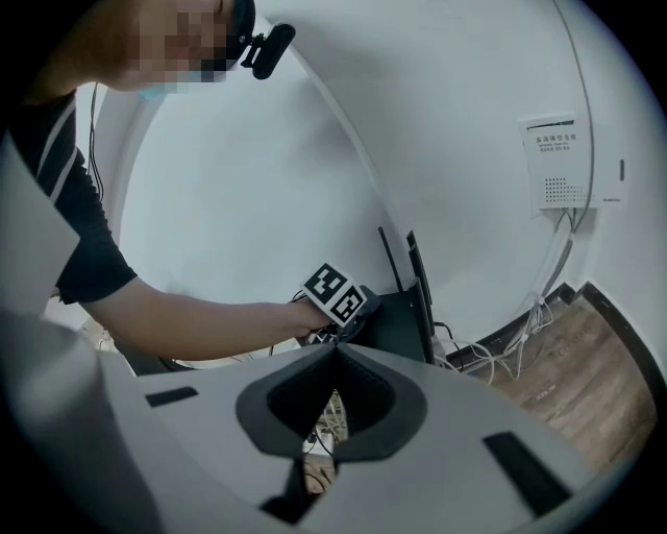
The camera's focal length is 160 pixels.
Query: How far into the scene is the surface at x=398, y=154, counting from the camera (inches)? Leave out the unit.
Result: 8.4
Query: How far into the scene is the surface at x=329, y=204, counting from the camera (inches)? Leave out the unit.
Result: 14.4
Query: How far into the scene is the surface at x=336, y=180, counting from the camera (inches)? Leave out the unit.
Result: 13.3
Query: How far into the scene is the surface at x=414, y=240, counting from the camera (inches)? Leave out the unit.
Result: 9.6
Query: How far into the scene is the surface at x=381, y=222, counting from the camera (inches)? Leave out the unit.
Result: 14.4
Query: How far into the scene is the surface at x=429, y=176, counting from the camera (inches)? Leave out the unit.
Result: 8.9
